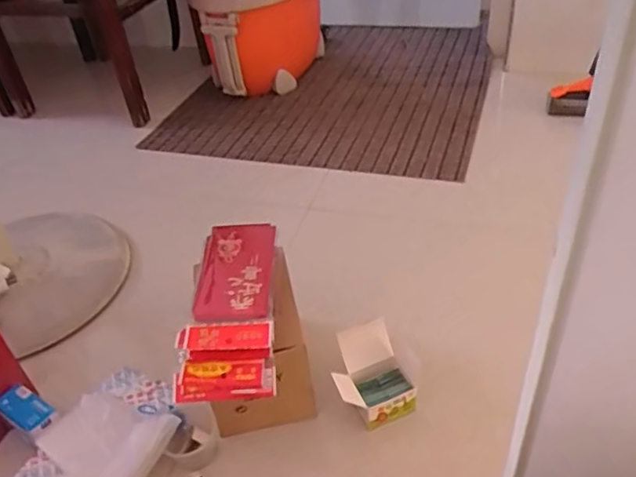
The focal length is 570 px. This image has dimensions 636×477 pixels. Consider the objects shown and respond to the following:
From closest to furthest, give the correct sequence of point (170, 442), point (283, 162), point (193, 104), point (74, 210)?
point (170, 442)
point (74, 210)
point (283, 162)
point (193, 104)

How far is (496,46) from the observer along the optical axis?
5.004ft

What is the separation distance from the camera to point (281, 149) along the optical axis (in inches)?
51.75

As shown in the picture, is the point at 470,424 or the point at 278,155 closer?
the point at 470,424

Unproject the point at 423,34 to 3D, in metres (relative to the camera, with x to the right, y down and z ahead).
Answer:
(0.312, -0.605, 1.704)

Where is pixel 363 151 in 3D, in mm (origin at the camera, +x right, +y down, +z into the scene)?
(101, -192, 1269)

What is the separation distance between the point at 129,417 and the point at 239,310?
0.714ft

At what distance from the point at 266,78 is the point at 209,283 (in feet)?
3.075

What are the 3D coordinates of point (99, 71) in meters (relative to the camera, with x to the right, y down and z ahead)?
(-0.654, -0.500, 1.718)

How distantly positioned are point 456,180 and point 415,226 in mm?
165

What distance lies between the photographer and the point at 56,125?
1.653m

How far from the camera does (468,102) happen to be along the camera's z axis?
4.610 feet

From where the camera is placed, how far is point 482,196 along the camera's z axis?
115.8 cm

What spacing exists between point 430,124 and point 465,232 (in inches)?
12.82

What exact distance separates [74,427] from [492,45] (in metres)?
1.346

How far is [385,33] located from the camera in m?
1.735

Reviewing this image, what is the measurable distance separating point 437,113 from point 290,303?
79.1 centimetres

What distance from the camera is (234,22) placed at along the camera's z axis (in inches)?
51.36

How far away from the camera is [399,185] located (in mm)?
1171

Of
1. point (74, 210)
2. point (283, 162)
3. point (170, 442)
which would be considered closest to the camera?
point (170, 442)

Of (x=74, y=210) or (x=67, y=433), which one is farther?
(x=74, y=210)

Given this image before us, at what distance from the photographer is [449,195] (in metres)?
1.154
